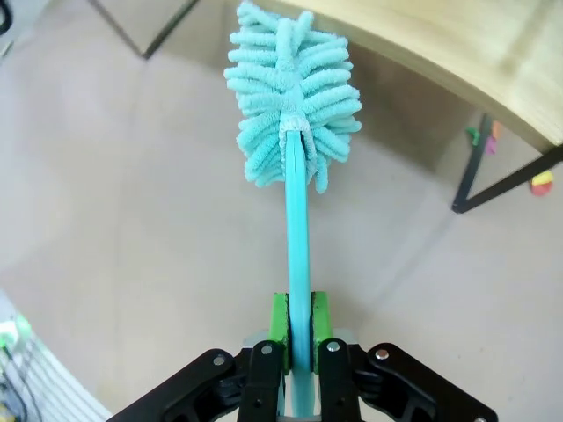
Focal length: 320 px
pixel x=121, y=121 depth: 34cm
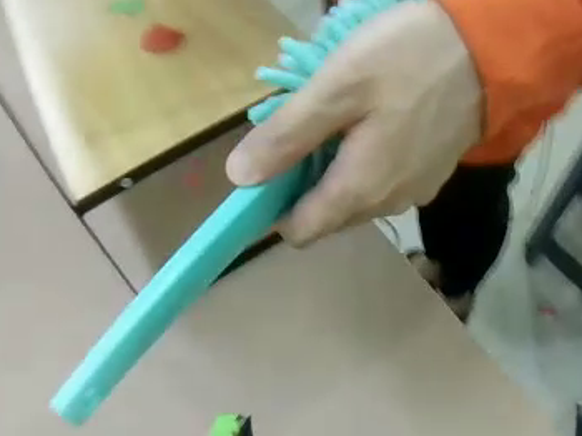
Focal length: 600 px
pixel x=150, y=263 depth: 54cm
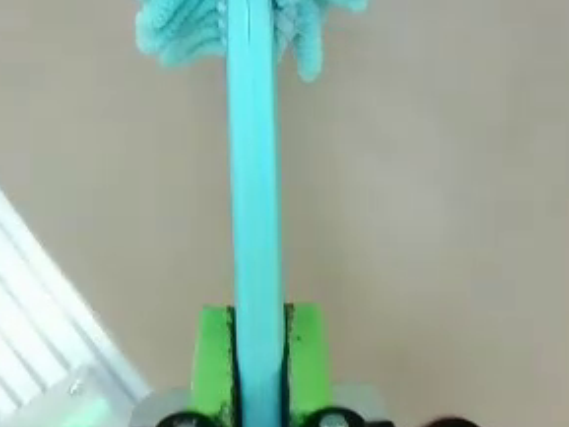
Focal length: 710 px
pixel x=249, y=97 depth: 13cm
